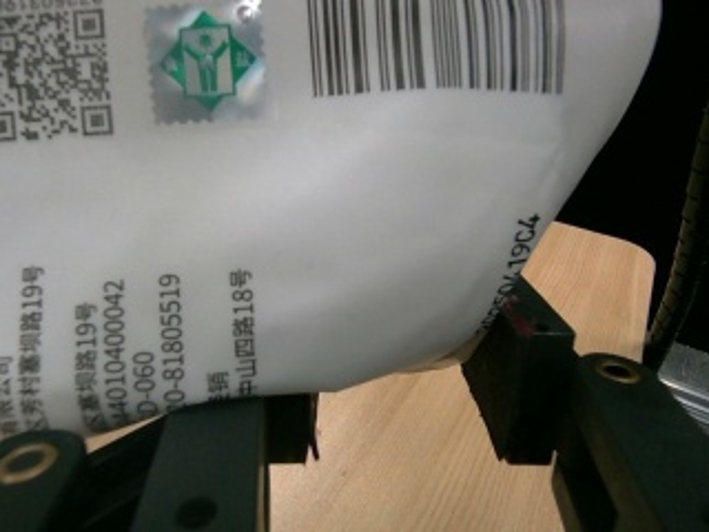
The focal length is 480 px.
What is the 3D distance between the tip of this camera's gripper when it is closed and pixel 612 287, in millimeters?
249

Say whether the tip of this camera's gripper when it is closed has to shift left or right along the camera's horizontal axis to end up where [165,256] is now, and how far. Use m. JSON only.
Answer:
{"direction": "left", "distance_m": 0.028}

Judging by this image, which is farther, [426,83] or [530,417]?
[530,417]

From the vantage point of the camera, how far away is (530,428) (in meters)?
0.074

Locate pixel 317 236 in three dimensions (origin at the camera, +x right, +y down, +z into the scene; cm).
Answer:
(-0.4, -0.3, 5.3)

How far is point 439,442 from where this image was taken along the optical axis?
20.5 cm

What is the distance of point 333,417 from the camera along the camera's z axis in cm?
21.3

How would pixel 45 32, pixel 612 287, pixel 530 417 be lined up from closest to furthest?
pixel 45 32 → pixel 530 417 → pixel 612 287

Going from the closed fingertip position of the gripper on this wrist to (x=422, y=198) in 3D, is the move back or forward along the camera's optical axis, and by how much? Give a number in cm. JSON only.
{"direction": "back", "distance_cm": 5.9}

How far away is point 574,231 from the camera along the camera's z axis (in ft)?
1.199

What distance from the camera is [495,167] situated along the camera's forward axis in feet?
0.186

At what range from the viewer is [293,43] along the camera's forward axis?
50 millimetres

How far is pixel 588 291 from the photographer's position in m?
0.303

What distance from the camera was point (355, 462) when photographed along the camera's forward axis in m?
0.195

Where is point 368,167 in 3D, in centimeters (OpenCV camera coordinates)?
(0.2, -1.1, 5.2)

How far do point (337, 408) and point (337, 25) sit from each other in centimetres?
18.9

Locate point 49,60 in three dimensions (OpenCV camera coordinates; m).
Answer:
(-0.030, -0.020, 0.047)

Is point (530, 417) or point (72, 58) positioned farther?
point (530, 417)

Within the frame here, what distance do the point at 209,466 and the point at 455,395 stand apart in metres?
0.193

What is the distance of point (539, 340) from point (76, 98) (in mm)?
64

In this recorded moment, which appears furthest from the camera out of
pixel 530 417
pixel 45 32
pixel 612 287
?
pixel 612 287

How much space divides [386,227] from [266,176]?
1.4cm

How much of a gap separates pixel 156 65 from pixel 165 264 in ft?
0.068

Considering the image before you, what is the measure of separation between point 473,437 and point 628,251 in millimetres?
215

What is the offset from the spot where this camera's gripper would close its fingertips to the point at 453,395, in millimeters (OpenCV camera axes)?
(39, 53, 113)

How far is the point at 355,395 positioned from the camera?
224 millimetres
